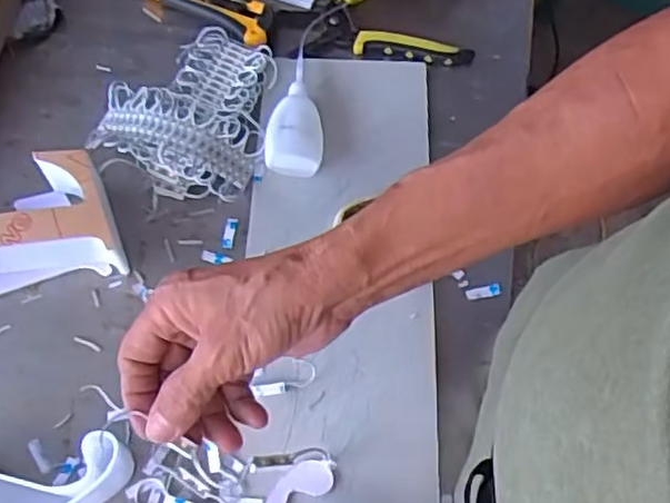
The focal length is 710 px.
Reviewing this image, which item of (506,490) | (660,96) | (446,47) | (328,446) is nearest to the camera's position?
(506,490)

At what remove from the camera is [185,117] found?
0.551 meters

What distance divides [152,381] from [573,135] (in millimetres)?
253

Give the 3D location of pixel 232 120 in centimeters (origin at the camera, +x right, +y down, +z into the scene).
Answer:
(-7.9, -10.2, 55.4)

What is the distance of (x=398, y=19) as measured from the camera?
0.620m

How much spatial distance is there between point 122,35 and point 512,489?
52.0 cm

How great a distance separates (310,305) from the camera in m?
0.353

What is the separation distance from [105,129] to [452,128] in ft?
0.918

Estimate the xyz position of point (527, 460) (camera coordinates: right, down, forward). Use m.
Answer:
(0.074, 0.081, 0.277)

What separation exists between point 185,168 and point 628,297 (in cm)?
36.0

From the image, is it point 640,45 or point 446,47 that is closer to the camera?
point 640,45

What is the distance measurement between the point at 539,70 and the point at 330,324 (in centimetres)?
132.3

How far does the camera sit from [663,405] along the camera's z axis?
225 mm

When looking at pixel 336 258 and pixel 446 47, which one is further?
pixel 446 47

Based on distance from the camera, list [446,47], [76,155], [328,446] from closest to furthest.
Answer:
1. [328,446]
2. [76,155]
3. [446,47]

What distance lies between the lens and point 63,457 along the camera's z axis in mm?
466

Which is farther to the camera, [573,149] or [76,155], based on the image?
[76,155]

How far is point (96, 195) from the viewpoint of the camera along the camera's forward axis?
1.680 feet

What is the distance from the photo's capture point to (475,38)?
0.629 meters

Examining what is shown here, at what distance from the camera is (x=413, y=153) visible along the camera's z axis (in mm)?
577

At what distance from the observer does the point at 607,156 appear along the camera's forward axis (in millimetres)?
352

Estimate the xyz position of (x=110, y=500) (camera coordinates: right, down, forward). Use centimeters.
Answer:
(-14.3, 15.8, 45.4)

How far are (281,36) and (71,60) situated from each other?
182mm
